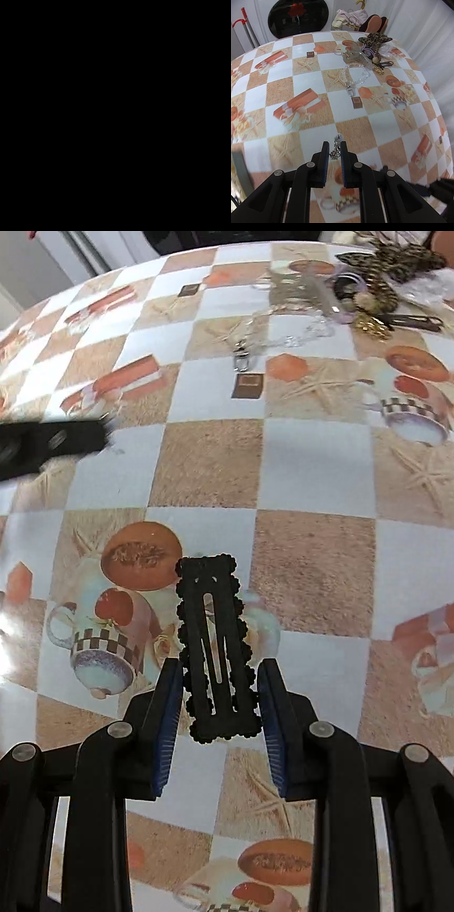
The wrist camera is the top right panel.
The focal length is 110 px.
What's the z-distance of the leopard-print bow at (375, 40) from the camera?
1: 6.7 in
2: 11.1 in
2
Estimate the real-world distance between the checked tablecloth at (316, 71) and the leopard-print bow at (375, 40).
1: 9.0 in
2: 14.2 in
1
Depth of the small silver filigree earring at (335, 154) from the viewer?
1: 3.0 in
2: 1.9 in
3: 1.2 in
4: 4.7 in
4
